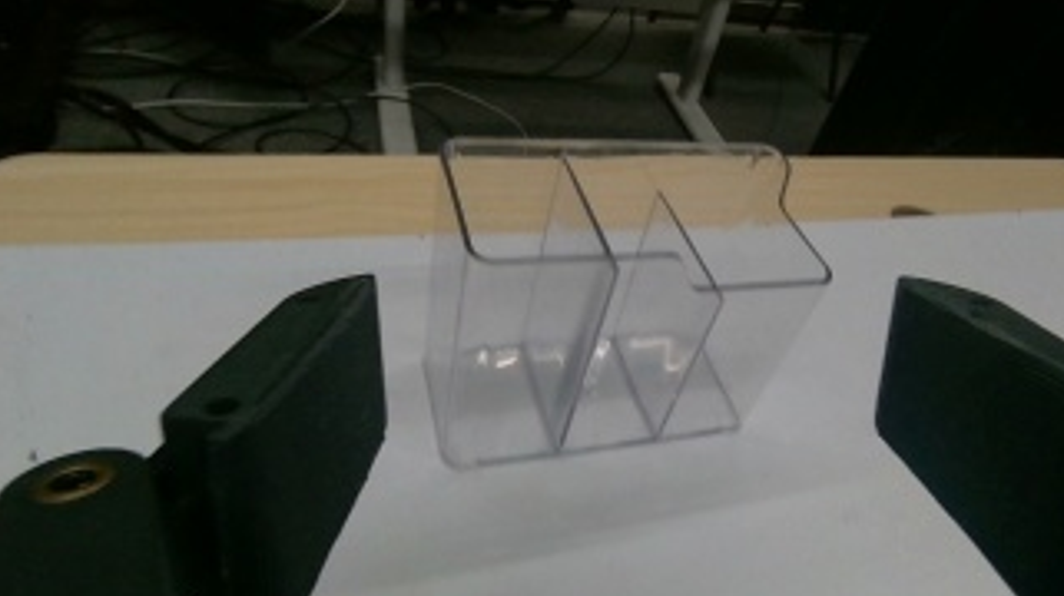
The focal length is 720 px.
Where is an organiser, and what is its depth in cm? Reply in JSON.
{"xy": [631, 273], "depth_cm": 21.8}
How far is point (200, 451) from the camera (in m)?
0.066
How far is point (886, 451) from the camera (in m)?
0.307
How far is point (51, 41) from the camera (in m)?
1.306
